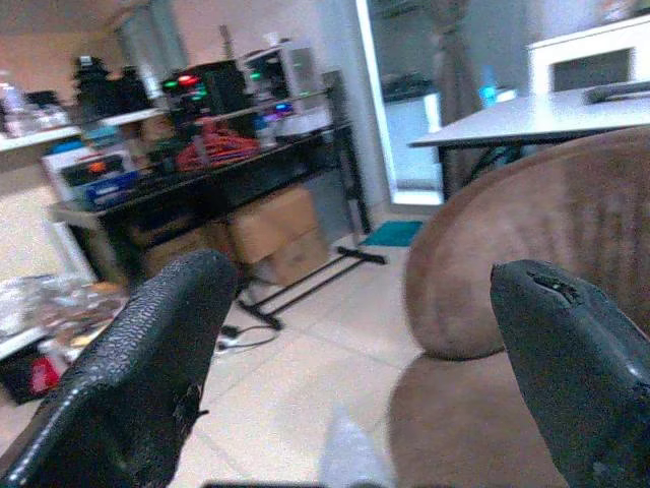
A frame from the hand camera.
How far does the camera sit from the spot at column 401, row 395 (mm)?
763
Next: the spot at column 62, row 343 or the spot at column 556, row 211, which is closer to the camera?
spot at column 556, row 211
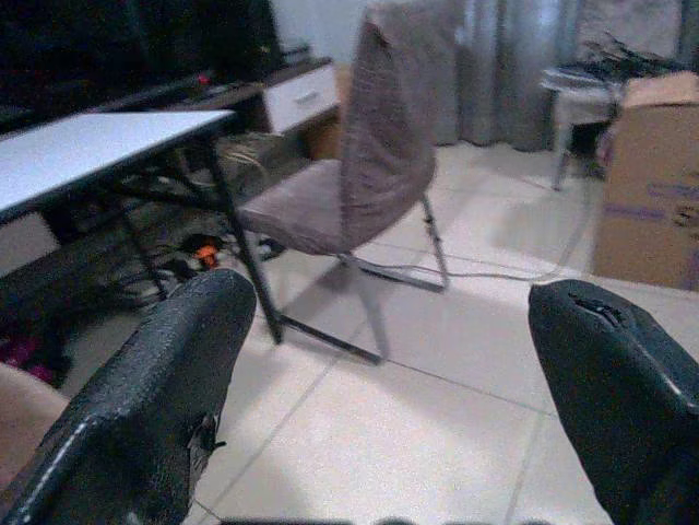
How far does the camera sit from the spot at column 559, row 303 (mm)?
90
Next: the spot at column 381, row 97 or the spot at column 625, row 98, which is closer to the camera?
spot at column 381, row 97
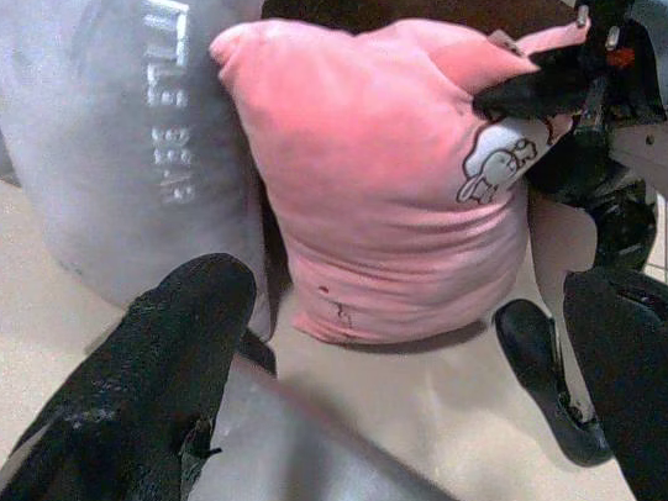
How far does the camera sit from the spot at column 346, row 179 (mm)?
356
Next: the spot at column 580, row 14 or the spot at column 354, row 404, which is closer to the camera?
spot at column 580, row 14
